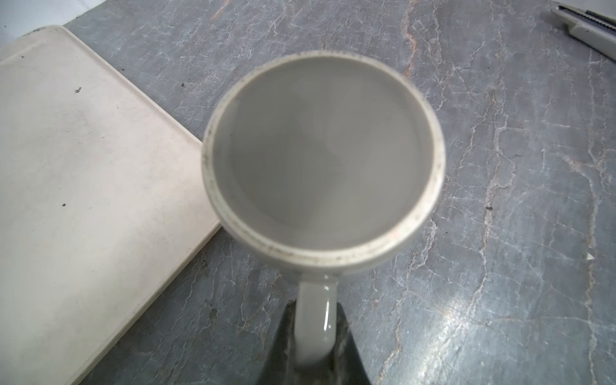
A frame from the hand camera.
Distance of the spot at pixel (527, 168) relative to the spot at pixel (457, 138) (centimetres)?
About 6 cm apart.
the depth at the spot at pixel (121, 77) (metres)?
The camera is 0.23 m from the spot at pixel (121, 77).
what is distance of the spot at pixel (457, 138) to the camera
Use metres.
Somewhere near 0.20 m.
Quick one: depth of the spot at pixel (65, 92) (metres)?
Depth: 0.24 m.
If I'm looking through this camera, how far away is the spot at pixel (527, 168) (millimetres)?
It's about 185 mm away.
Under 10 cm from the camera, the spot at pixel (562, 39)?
nope
